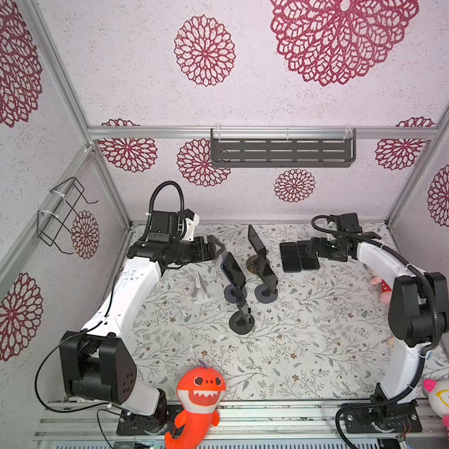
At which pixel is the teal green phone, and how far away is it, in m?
(290, 260), 1.100 m
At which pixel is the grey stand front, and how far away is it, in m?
(240, 322), 0.903 m
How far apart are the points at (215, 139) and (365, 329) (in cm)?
81.7
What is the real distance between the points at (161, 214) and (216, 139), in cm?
44.1
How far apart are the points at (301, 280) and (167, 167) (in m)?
0.670
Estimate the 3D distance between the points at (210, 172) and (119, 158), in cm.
33.8
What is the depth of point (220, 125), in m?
0.938
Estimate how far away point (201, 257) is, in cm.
72.4
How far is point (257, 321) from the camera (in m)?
0.946
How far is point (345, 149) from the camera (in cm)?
95.6
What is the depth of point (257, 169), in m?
1.102
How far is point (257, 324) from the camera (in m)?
0.932
